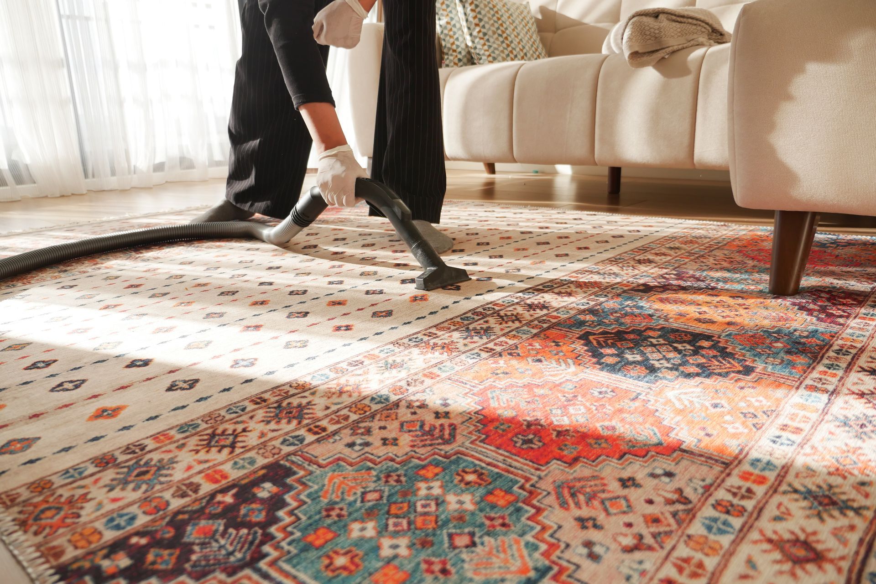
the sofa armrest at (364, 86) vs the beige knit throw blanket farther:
The sofa armrest
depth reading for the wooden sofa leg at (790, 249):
6 feet
